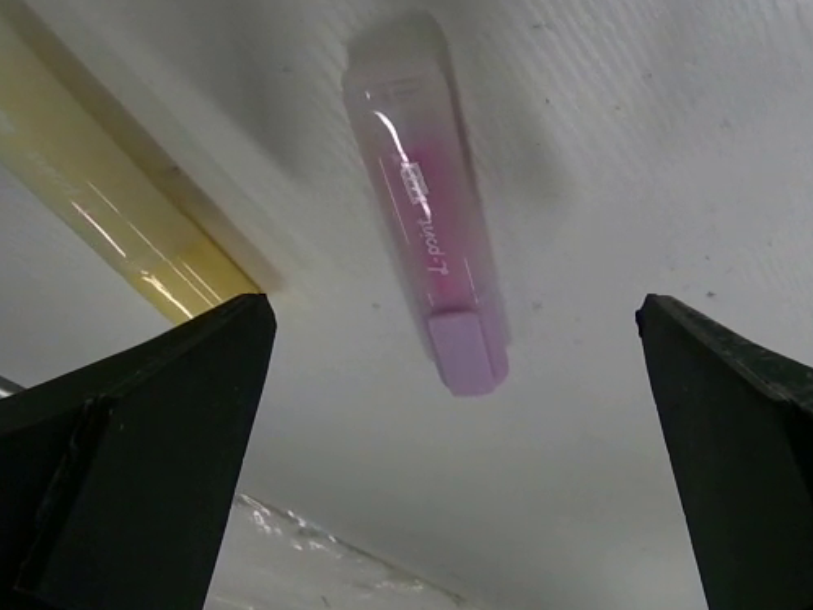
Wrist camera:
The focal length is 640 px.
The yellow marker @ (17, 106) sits 4.2 in from the gripper's fingertips.
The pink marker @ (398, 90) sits 2.0 in from the gripper's fingertips.
